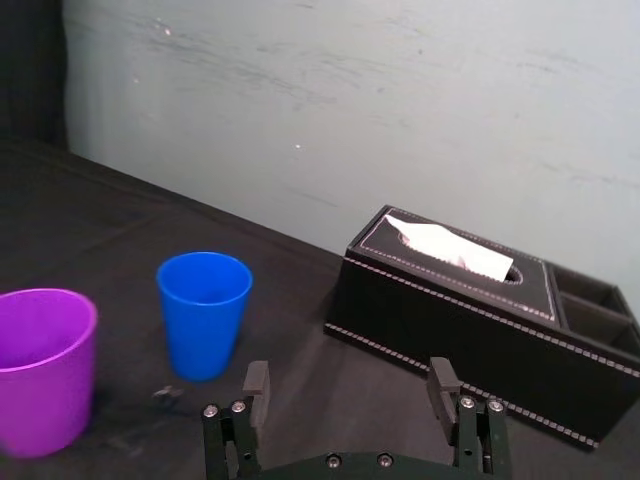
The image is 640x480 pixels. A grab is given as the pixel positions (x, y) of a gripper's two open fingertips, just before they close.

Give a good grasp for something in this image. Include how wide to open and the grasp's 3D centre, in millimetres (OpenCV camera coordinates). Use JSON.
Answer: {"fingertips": [[141, 305], [261, 309]], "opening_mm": 84, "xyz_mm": [-87, 45, 287]}

